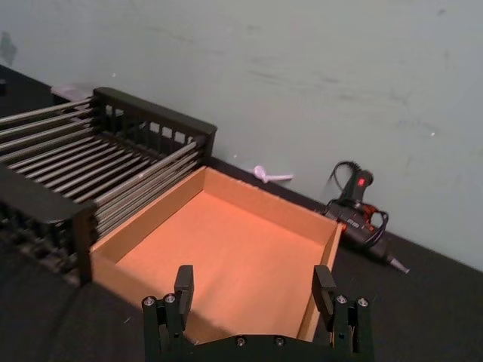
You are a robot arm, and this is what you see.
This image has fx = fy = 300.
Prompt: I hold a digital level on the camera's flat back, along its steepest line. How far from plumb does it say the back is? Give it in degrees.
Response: 31 deg

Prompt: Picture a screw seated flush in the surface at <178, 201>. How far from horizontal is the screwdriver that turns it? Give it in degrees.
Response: 2 deg

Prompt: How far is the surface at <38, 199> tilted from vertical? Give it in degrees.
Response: 89 deg

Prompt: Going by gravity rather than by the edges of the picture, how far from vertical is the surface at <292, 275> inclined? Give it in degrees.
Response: 89 deg

